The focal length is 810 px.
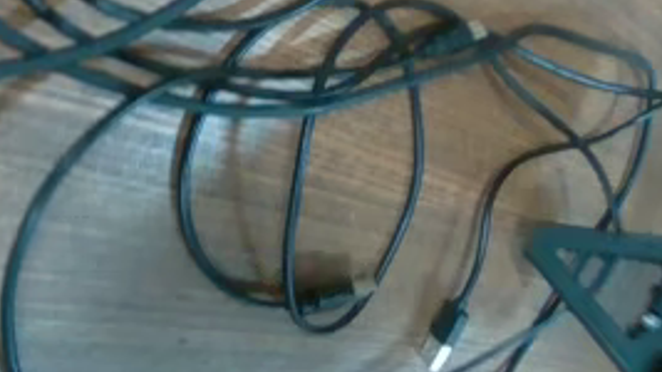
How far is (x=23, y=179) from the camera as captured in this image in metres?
0.212

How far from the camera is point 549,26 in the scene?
0.345m

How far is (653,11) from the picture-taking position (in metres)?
0.397

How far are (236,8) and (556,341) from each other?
0.276 m

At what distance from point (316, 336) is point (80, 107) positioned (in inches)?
5.18

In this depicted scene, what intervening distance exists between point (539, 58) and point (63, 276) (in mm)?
217

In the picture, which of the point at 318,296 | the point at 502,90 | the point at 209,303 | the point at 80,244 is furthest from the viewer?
the point at 502,90

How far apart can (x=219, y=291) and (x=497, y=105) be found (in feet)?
0.472

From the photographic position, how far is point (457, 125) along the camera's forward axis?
12.74 inches

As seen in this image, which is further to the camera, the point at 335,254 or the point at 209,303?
the point at 335,254

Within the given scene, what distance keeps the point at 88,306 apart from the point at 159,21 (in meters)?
0.085

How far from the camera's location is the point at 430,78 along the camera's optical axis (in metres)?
0.300

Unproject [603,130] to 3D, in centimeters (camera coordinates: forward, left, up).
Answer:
(39.9, -13.5, 2.7)

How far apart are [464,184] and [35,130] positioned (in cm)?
18.4

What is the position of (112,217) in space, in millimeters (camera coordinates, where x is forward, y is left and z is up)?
(233, 63, -9)

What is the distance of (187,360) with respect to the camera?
26.6 centimetres

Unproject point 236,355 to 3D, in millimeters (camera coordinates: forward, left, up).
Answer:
(280, 33, -60)

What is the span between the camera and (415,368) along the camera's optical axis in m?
0.352

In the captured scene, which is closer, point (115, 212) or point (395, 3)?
point (115, 212)

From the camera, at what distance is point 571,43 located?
36.0cm

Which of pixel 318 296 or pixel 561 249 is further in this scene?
pixel 561 249

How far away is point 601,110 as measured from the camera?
0.392 meters

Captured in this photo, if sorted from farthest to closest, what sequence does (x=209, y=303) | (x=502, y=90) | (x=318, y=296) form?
(x=502, y=90)
(x=318, y=296)
(x=209, y=303)
